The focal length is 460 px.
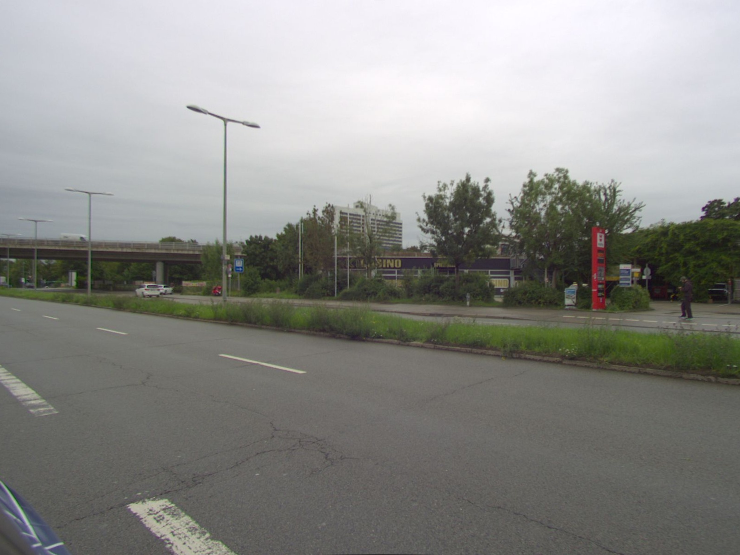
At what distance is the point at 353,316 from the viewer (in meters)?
12.4

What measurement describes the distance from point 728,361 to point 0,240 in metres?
100

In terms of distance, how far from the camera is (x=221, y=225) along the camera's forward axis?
65.1ft

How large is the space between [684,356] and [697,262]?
3565cm

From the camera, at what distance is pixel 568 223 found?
24.9 m

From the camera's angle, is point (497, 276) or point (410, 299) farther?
point (497, 276)

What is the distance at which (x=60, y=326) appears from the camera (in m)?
15.6

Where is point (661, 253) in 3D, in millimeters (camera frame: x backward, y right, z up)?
(-36697, 23584, 1920)

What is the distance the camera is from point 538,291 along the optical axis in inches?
1039

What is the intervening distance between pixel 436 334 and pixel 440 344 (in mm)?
269

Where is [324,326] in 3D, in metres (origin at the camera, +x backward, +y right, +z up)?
(-12.47, -1.21, -1.30)

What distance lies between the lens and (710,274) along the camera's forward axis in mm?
34519

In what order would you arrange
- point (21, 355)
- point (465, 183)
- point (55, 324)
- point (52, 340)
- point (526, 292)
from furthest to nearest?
point (465, 183), point (526, 292), point (55, 324), point (52, 340), point (21, 355)

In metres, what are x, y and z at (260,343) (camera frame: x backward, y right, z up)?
(-10.60, -2.49, -1.46)

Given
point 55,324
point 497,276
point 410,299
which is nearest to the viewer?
point 55,324

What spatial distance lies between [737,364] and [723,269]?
1386 inches

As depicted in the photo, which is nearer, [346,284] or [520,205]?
[520,205]

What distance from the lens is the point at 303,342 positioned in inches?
412

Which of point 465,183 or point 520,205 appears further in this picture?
point 465,183

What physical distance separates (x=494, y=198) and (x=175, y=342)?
2656 cm

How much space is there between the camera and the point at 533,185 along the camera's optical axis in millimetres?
28136

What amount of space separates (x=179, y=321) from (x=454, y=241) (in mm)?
19031

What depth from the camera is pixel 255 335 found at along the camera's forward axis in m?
12.1
